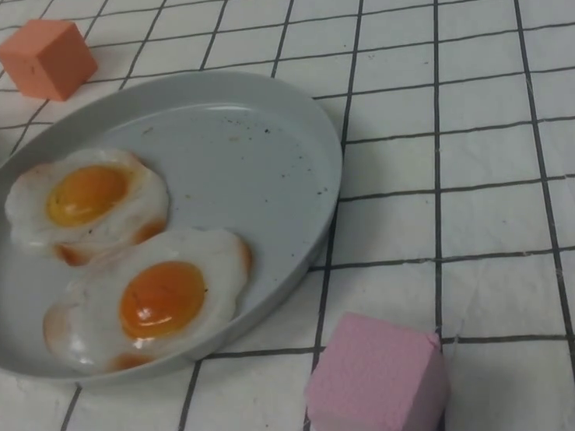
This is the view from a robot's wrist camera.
<question>depth from camera for the egg at (149, 302)
[cm]</question>
<answer>About 29.5 cm from the camera.</answer>
<question>Guess the length of the egg at (149, 302). [cm]</question>
<answer>9.1 cm.</answer>
